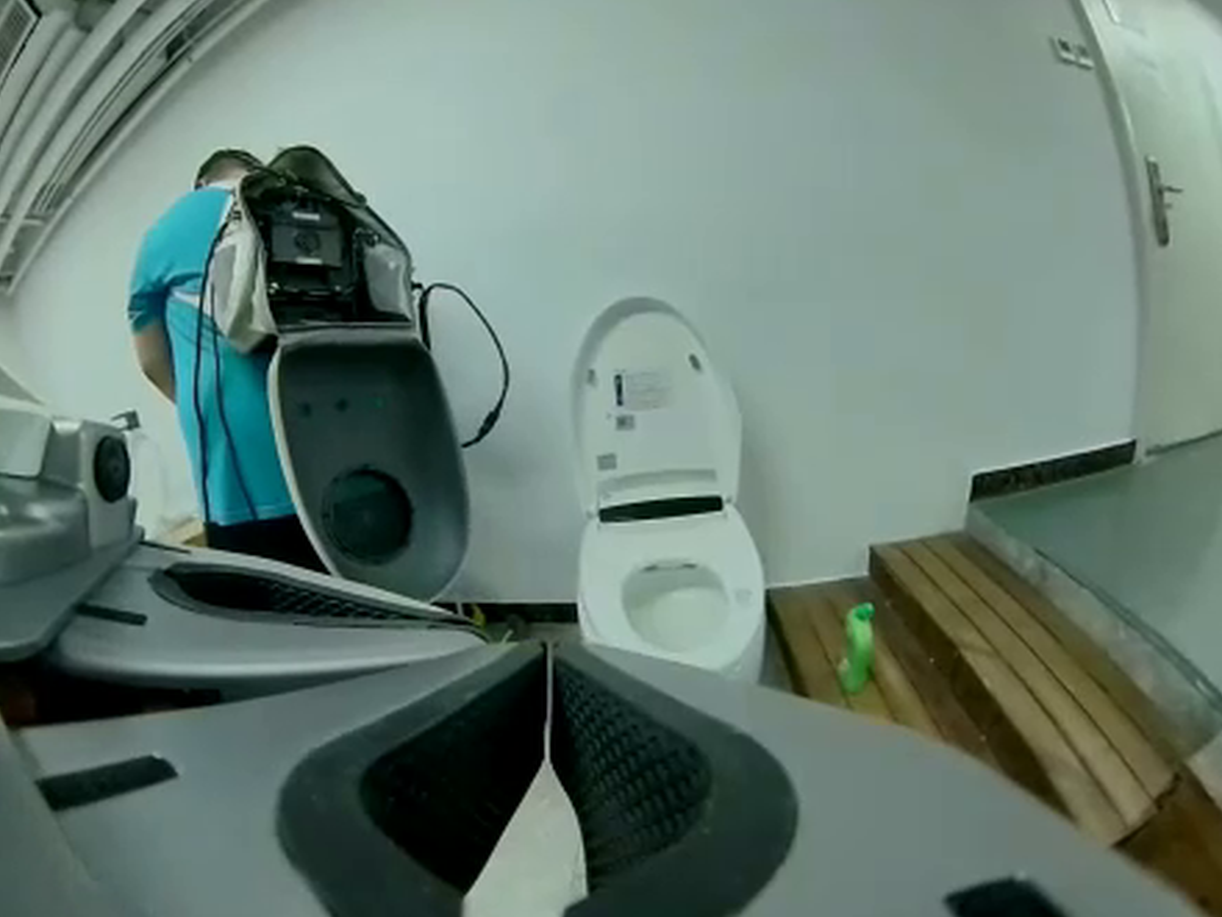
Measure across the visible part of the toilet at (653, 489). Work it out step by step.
True size ~ 37.6 cm
Edge pixels: (580, 492), (733, 487)
Size in the image = sqrt((733 - 580)**2 + (492 - 487)**2) = 153 px
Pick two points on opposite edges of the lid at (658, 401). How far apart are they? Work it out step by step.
True size ~ 39.2 cm
Edge pixels: (574, 409), (732, 395)
Size in the image = sqrt((732 - 574)**2 + (409 - 395)**2) = 159 px
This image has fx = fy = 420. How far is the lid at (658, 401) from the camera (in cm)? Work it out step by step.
Depth = focal length * true size / size in the image = 420 * 39.2 / 159 = 103.5 cm
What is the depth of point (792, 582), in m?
1.16
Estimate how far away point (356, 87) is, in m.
0.98
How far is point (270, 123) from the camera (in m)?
1.04
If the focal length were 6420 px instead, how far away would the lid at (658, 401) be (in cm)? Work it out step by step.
Depth = focal length * true size / size in the image = 6420 * 39.2 / 159 = 1582.8 cm
